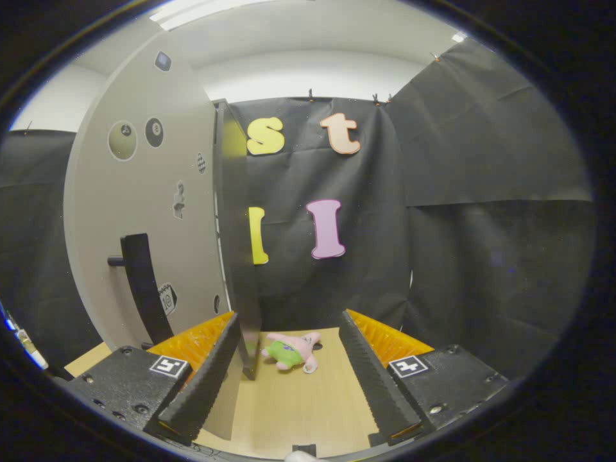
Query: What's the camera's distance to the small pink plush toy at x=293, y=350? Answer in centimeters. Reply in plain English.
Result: Along the camera's viewing axis, the small pink plush toy at x=293, y=350 is 54.9 centimeters out.
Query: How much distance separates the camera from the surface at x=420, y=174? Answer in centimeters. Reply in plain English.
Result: The surface at x=420, y=174 is at a depth of 74.9 centimeters.
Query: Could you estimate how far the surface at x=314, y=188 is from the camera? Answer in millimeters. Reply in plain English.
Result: The surface at x=314, y=188 is at a depth of 894 millimeters.
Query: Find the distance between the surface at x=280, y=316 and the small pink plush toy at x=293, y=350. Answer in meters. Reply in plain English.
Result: A straight line from the surface at x=280, y=316 to the small pink plush toy at x=293, y=350 would be 0.366 meters long.
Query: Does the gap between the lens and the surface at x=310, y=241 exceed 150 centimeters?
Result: no
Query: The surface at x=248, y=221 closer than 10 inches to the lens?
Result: no
